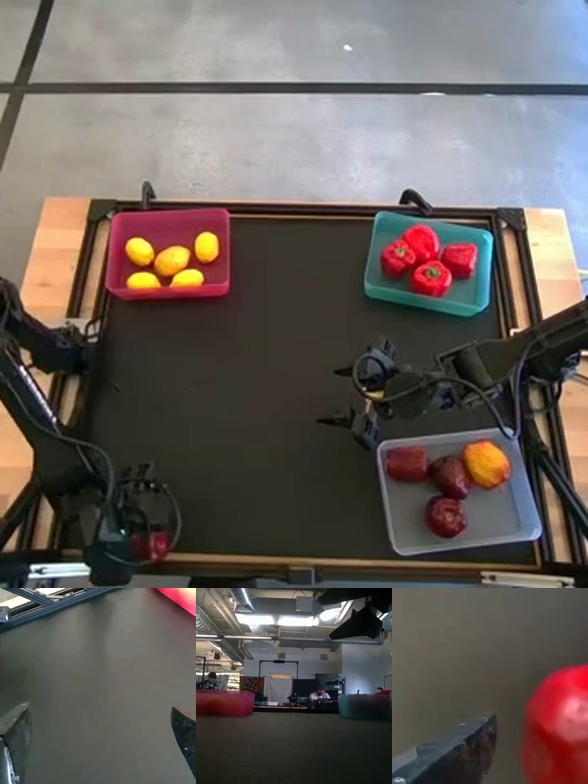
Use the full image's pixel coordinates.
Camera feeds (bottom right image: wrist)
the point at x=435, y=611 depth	6 inches
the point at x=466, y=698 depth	6 inches
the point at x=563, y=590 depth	6 inches
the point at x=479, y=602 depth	6 inches
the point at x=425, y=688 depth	6 inches
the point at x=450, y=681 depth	6 inches
